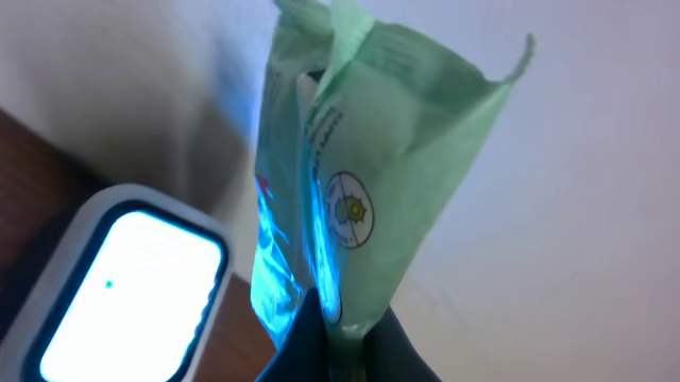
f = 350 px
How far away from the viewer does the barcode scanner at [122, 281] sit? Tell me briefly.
The barcode scanner at [122, 281] sits about 6.2 inches away.
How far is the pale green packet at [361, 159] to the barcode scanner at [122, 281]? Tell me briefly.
Estimated: 5.6 inches.
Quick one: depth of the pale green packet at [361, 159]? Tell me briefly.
Close to 2.9 inches.
